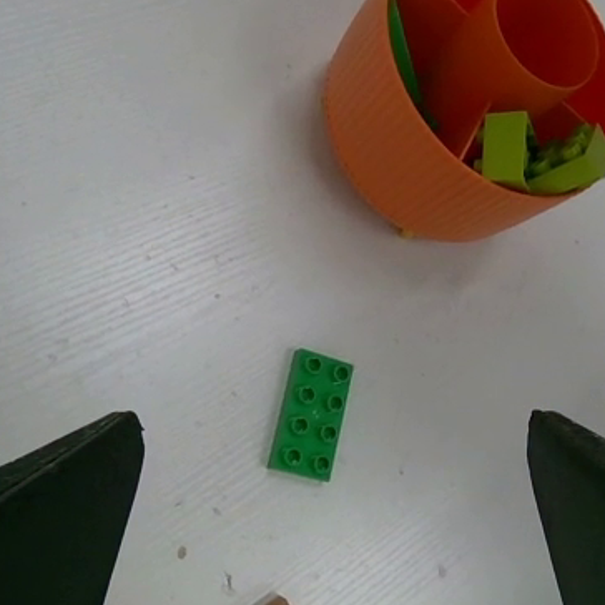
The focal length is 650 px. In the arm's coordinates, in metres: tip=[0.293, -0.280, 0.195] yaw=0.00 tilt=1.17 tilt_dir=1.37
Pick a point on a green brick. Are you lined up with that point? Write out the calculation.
Green brick: pixel (313, 414)
Where the gripper would land if it went straight down: (183, 471)
Offset right in the image ~ 0.063 m
Offset up in the image ~ 0.030 m
Image right, in the arm's axes = (cos(yaw), sin(yaw)) = (cos(0.00), sin(0.00)) = (1.000, 0.000)
Image up, in the arm's axes = (-sin(yaw), cos(yaw)) = (0.000, 1.000)
Move = offset right * image right + offset up * image up = 0.063 * (1.000, 0.000) + 0.030 * (0.000, 1.000) = (0.063, 0.030) m
Goal = tip + move = (0.293, -0.280) + (0.063, 0.030) = (0.356, -0.250) m
Length of the move = sqrt(0.063**2 + 0.030**2) = 0.070 m
Lined up (within 0.02 m)? 0.070 >= 0.02, so no
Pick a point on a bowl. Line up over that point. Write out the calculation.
Bowl: pixel (376, 132)
Where the gripper would land if it went straight down: (183, 471)
Offset right in the image ~ 0.070 m
Offset up in the image ~ 0.159 m
Image right, in the arm's axes = (cos(yaw), sin(yaw)) = (cos(0.00), sin(0.00)) = (1.000, 0.000)
Image up, in the arm's axes = (-sin(yaw), cos(yaw)) = (0.000, 1.000)
Move = offset right * image right + offset up * image up = 0.070 * (1.000, 0.000) + 0.159 * (0.000, 1.000) = (0.070, 0.159) m
Goal = tip + move = (0.293, -0.280) + (0.070, 0.159) = (0.363, -0.121) m
Length of the move = sqrt(0.070**2 + 0.159**2) = 0.174 m
Lined up already (within 0.02 m)? 0.174 >= 0.02, so no
